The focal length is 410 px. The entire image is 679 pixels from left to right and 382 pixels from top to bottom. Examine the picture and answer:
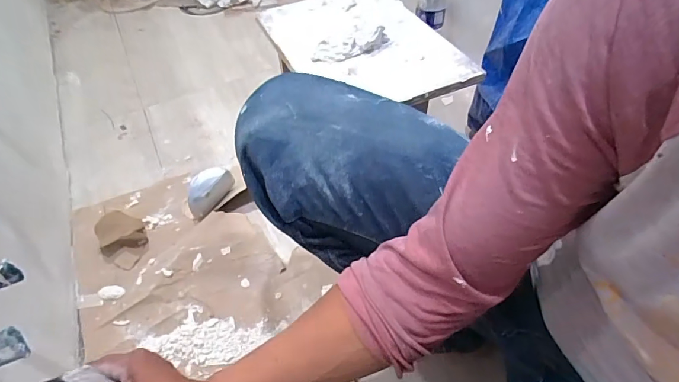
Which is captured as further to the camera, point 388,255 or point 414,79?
point 414,79

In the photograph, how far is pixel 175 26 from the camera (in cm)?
141.2

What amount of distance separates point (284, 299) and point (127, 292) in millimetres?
286

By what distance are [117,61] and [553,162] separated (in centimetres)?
131.2

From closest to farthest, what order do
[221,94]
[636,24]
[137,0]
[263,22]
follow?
[636,24], [263,22], [221,94], [137,0]

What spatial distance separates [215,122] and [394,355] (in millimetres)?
838

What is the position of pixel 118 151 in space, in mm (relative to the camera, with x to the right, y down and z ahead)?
(-535, -96, 996)

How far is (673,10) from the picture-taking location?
177mm

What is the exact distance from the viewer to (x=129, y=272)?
77.1 centimetres

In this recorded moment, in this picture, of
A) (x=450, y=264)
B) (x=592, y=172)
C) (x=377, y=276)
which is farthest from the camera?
(x=377, y=276)

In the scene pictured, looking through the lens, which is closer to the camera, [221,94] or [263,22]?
[263,22]

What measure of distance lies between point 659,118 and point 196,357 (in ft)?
2.228

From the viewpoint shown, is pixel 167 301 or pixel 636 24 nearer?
pixel 636 24

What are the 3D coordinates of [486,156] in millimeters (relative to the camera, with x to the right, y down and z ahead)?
(102, -24, 285)

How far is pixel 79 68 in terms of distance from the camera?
1.211 m

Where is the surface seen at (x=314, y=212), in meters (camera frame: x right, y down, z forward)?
(-0.024, 0.021, 0.393)

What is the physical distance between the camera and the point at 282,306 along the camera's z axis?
716 mm

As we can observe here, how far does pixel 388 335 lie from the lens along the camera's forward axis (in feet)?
1.134

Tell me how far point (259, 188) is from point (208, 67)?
3.336 ft

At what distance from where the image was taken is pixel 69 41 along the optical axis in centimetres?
125.7

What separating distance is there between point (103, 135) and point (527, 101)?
1.061 metres

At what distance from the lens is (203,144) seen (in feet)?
3.310

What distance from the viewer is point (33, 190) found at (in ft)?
2.484
